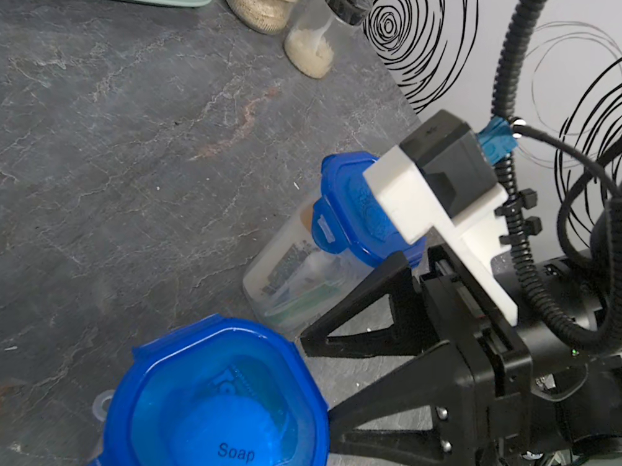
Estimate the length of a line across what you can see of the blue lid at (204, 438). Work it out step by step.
True span ≈ 8.3 cm
Edge pixels: (103, 439), (328, 437)
Span in pixels = sqrt((328 - 103)^2 + (439 - 437)^2) = 225 px
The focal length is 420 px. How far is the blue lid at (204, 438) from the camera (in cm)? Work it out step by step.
Distance = focal length * true span / span in pixels = 420 * 8.3 / 225 = 15.5 cm
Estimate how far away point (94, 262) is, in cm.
29.2
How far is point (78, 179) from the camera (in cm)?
30.8
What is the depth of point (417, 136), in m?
0.178
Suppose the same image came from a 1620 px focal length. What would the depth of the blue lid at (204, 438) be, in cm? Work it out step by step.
Distance = focal length * true span / span in pixels = 1620 * 8.3 / 225 = 59.8 cm
